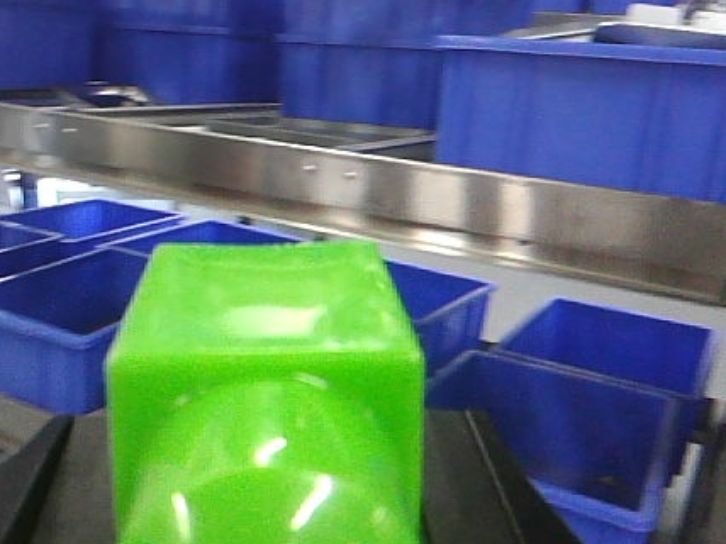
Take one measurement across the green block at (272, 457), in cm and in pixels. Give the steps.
Physical span ~ 3.4 cm
Opposite edges: (111, 457), (423, 457)
Span in the image = 423 - 111 = 312 px
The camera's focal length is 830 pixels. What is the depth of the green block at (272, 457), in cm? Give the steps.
Depth = focal length * physical span / span in the image = 830 * 3.4 / 312 = 9.0 cm
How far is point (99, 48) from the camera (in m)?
1.761
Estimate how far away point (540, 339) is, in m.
1.790
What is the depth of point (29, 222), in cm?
215.3
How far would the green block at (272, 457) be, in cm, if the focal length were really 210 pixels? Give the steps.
Depth = focal length * physical span / span in the image = 210 * 3.4 / 312 = 2.3 cm
